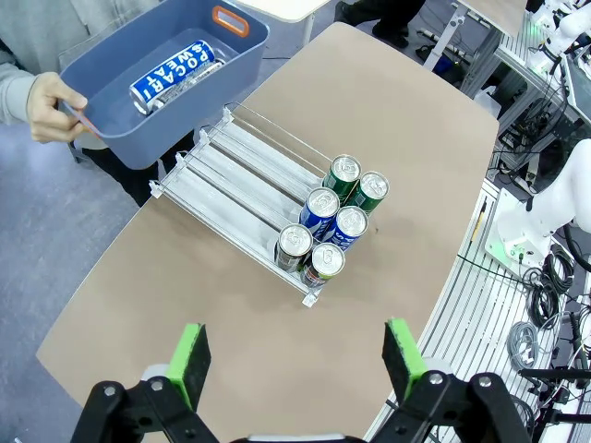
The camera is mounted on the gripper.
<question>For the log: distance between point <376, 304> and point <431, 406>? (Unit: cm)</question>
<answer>About 54.6 cm apart.</answer>
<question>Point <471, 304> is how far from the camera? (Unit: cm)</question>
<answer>That's 78.3 cm.</answer>
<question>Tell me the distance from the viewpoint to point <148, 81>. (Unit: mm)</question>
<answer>Looks like 438 mm.</answer>
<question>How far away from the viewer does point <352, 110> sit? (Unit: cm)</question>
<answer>Somewhere near 77.0 cm.</answer>
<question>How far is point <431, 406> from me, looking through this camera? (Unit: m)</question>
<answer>Maybe 0.085 m.</answer>
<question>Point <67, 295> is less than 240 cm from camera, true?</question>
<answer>yes</answer>
